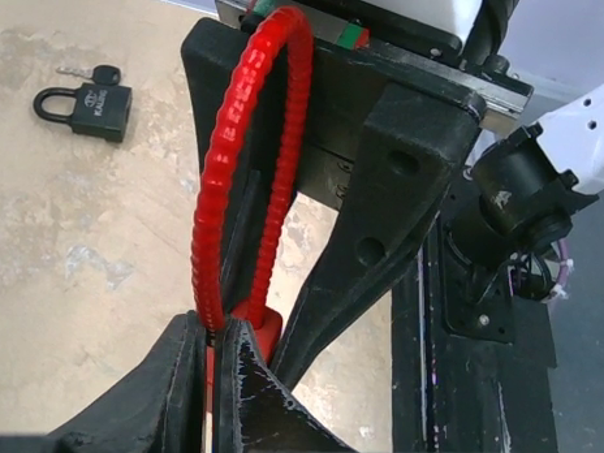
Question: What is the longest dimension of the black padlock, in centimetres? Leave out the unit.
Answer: 9.4

